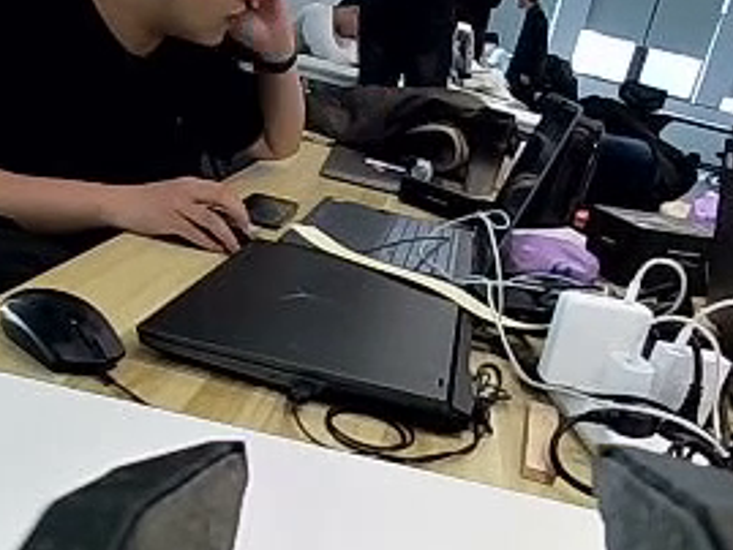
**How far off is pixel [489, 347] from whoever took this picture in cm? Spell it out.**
eighty-three centimetres

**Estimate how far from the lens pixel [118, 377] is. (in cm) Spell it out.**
fifty-nine centimetres

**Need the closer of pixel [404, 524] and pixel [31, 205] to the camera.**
pixel [404, 524]

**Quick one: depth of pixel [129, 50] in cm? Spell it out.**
one hundred twelve centimetres

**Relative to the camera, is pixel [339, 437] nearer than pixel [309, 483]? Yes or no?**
no

